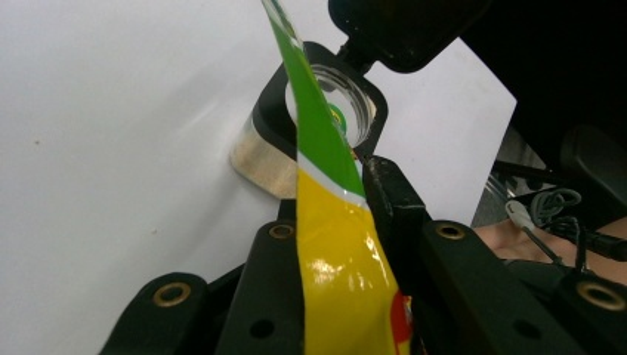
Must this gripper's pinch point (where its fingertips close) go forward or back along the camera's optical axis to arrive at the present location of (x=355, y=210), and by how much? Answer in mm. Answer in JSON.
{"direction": "back", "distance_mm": 43}

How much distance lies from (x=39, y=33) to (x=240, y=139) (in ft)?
0.477

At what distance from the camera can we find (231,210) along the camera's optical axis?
230mm

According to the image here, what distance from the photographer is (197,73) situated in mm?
249

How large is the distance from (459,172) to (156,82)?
30.2 cm

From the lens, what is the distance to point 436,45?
0.189m

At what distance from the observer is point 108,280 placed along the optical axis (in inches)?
7.34

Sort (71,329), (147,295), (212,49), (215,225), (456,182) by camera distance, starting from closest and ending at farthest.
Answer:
(147,295), (71,329), (215,225), (212,49), (456,182)

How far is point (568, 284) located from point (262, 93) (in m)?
0.153

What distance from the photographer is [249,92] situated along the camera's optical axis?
26.4cm

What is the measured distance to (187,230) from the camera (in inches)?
8.40

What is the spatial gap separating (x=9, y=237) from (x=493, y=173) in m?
1.616

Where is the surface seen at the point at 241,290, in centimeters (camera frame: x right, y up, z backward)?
(-1.4, -2.1, -6.0)

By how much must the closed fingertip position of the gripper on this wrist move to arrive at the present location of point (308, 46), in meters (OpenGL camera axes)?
(-0.013, 0.083, -0.086)

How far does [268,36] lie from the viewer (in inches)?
11.40

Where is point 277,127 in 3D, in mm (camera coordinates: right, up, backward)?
(-19, 27, -172)

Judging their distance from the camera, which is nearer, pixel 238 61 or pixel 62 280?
pixel 62 280

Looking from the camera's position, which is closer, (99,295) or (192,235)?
(99,295)

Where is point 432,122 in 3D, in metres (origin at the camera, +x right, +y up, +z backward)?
(0.130, 0.061, -0.351)

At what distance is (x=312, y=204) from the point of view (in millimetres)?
68

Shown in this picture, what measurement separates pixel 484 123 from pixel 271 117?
32.0 centimetres

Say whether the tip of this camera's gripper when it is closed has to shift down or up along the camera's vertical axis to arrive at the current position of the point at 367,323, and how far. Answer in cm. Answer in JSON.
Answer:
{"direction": "down", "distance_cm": 2.5}

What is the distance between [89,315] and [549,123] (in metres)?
1.521

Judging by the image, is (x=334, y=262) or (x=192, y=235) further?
(x=192, y=235)

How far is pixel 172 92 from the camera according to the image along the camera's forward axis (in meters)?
0.236

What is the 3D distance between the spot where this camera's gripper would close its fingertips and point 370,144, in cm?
8.9

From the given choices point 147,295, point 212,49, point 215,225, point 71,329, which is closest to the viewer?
point 147,295
